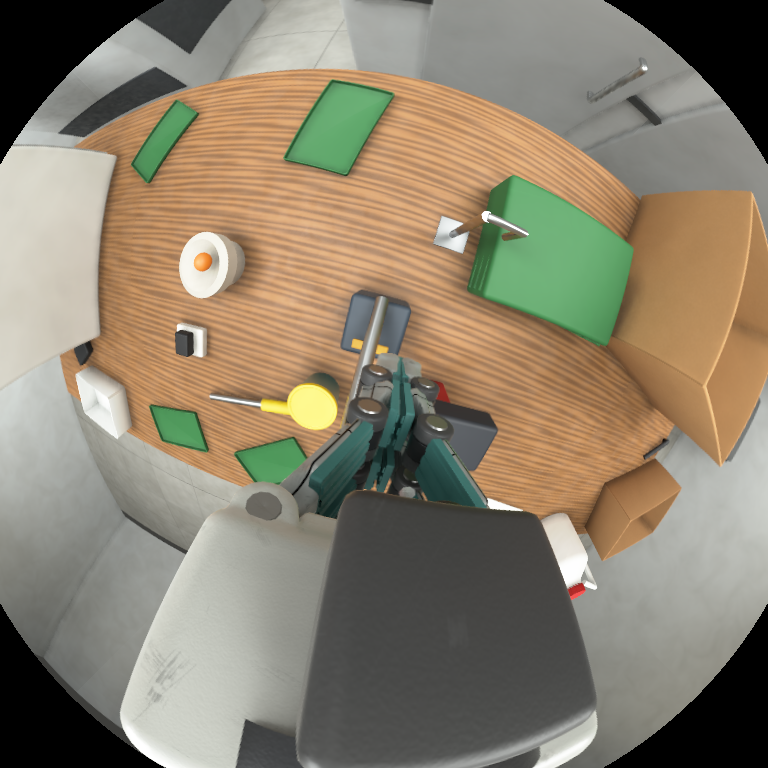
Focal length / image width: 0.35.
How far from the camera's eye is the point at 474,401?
22.65 inches

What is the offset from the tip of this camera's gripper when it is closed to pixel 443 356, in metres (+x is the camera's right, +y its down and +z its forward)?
(0.119, -0.068, 0.385)

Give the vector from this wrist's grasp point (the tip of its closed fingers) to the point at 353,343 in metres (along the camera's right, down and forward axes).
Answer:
(-0.053, -0.078, 0.282)

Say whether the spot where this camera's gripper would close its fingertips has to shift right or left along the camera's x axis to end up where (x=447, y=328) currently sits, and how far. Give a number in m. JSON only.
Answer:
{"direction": "right", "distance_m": 0.123}

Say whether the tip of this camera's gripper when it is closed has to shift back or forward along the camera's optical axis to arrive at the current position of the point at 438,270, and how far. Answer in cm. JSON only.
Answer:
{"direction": "forward", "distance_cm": 31.3}

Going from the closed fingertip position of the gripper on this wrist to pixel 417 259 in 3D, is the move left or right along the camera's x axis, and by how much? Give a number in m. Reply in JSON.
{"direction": "right", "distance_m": 0.059}

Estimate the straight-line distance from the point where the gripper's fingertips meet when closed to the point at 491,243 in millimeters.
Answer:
360

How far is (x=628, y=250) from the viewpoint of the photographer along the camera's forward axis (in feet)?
1.011

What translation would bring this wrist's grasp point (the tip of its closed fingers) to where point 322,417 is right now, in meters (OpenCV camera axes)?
(-0.123, 0.054, 0.358)

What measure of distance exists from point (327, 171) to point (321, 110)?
0.511ft

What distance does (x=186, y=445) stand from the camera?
67.5 cm

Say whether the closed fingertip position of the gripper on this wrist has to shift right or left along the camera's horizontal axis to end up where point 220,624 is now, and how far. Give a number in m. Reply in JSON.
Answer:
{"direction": "left", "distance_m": 0.027}

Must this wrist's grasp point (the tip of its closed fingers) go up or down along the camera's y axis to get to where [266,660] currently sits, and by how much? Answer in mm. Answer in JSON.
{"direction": "down", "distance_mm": 27}

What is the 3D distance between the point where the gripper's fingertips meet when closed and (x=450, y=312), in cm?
39.8

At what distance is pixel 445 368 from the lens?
1.789 feet

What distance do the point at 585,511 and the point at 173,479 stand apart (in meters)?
3.134

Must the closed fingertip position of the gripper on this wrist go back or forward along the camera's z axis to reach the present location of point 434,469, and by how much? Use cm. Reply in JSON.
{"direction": "back", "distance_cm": 6.4}

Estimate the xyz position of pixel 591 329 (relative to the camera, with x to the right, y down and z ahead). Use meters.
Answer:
(0.384, -0.101, 0.382)

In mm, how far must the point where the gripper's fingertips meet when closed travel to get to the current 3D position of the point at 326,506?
85

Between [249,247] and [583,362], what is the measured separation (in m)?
0.797
